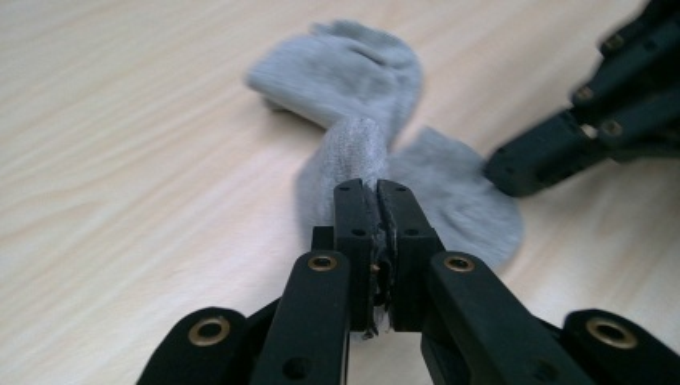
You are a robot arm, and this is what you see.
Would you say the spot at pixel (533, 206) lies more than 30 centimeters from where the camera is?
No.
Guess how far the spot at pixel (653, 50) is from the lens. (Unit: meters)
0.123 meters.
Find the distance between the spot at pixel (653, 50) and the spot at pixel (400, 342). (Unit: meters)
0.140 meters.
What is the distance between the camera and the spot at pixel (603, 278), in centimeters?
14.3 centimeters.
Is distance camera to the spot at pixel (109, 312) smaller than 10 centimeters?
No.
